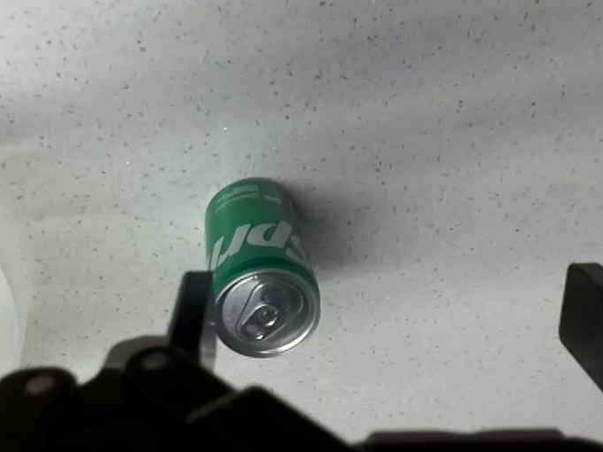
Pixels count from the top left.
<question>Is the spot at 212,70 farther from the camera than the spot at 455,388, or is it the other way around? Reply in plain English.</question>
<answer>Farther: the spot at 455,388</answer>
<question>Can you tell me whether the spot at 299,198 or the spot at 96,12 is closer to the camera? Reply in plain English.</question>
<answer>Going with the spot at 96,12.</answer>
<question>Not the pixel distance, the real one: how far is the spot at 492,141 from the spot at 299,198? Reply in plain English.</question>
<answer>approx 125 millimetres</answer>
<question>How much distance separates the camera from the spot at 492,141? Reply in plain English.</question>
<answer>409 millimetres from the camera.</answer>
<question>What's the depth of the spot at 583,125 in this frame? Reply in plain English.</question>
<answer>Depth: 413 millimetres.</answer>
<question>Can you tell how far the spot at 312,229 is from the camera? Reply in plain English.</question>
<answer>Estimated at 422 millimetres.</answer>
